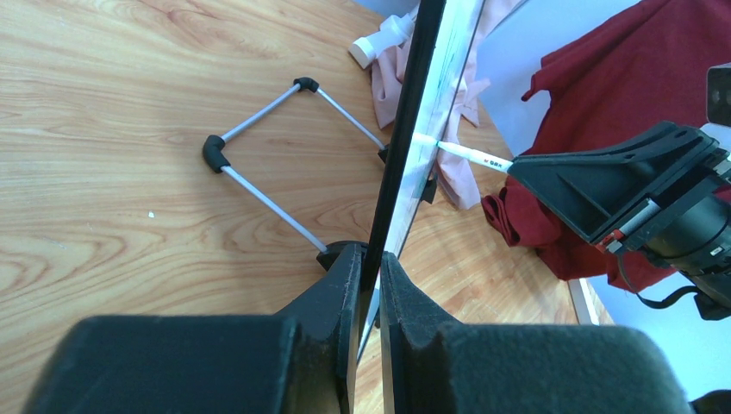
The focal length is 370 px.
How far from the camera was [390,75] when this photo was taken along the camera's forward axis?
43.6 centimetres

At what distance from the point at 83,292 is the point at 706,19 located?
760 mm

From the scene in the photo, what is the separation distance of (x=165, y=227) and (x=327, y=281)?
12.6 cm

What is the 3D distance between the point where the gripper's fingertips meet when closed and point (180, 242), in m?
0.11

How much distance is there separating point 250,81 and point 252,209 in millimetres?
119

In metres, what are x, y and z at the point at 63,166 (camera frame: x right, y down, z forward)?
(-0.142, -0.021, 0.169)

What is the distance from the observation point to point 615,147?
11.42 inches

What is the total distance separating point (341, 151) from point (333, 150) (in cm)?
1.1

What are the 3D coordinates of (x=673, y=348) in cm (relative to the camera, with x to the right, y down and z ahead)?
(60.0, 27.3, 73.1)

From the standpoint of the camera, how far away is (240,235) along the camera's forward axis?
0.22 m

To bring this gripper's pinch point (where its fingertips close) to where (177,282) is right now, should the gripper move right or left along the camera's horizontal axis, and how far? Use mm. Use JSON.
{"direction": "left", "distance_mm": 94}

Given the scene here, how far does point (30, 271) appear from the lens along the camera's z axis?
0.14 m

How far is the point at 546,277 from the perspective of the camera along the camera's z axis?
566mm

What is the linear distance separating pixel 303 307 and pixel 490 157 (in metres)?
0.25

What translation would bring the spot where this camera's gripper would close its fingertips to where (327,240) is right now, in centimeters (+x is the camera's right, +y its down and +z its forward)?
(-3.2, 0.3, 11.9)

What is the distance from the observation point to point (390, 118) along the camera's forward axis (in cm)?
41.2

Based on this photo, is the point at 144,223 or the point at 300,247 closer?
the point at 144,223

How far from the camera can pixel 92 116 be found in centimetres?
18.9

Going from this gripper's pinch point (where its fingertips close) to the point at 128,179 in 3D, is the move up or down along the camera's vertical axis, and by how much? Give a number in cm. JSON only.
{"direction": "up", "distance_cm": 3.4}

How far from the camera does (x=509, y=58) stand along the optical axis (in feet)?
2.68

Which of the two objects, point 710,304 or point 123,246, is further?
point 710,304

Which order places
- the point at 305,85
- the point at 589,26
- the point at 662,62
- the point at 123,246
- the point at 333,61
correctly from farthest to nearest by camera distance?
1. the point at 589,26
2. the point at 662,62
3. the point at 333,61
4. the point at 305,85
5. the point at 123,246

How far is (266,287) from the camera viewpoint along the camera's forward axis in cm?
21.5

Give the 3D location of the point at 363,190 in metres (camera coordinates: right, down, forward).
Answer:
(-0.008, -0.018, 0.331)

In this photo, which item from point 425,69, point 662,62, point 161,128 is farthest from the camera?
point 662,62

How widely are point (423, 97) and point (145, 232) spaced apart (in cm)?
15.4

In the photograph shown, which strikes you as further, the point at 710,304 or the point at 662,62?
the point at 662,62
